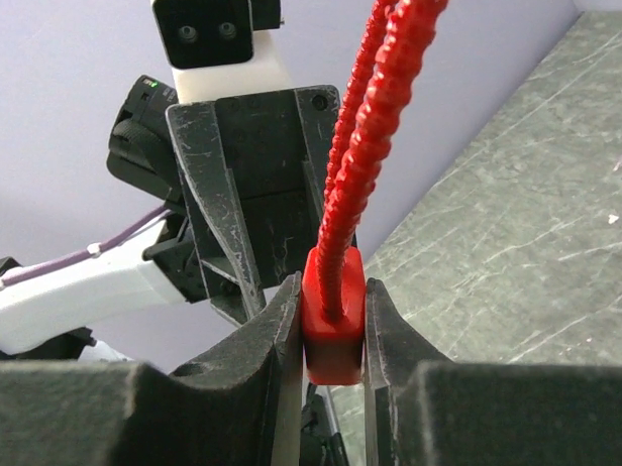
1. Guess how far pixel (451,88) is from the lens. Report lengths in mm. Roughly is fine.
About 703 mm.
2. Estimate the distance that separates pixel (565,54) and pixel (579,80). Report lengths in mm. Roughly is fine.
About 77 mm.
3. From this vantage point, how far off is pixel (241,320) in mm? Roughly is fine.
About 218 mm.
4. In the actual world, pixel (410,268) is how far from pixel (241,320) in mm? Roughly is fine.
About 491 mm.
